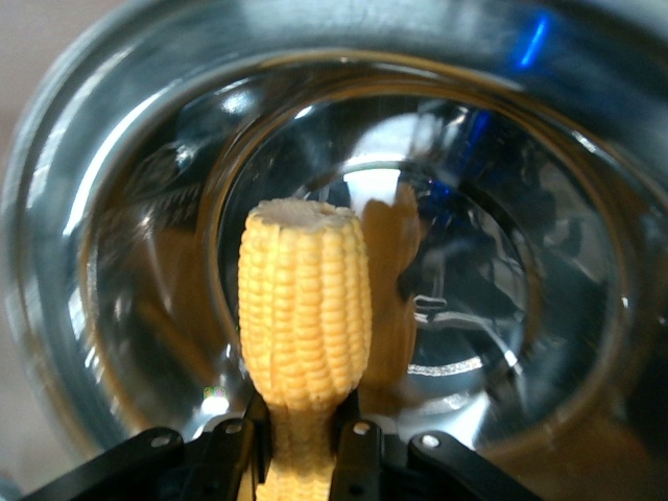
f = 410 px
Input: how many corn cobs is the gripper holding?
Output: just one
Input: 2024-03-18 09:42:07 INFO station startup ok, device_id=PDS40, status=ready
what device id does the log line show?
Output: the device id is PDS40.
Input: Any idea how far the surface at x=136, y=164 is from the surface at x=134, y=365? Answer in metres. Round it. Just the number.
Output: 0.12
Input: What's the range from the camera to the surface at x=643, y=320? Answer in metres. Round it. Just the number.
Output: 0.22
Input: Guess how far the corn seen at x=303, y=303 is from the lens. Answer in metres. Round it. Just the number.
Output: 0.12
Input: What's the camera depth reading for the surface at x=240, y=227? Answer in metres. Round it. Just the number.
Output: 0.22
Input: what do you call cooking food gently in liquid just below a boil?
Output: simmering
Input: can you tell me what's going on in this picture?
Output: a gripper is holding some corn over a shiny, round bowl-like container.
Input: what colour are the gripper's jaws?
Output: they're black.
